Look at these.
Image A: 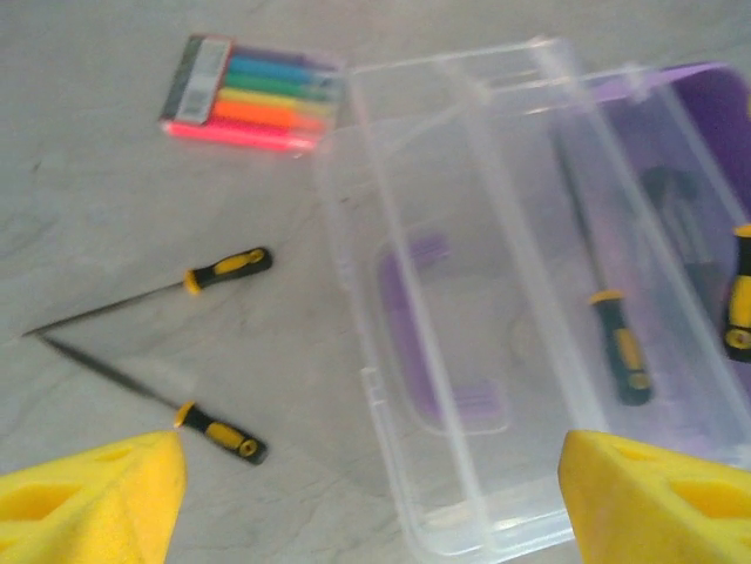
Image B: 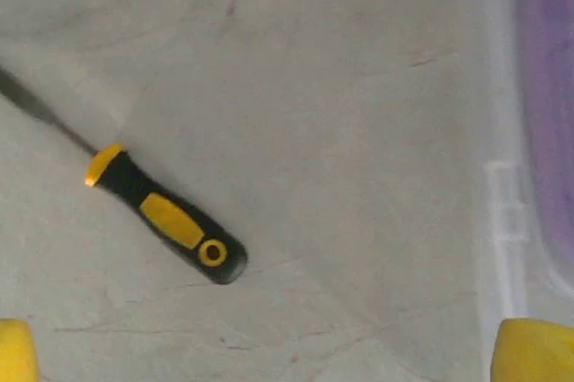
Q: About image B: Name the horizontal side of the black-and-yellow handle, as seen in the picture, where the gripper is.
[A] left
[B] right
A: B
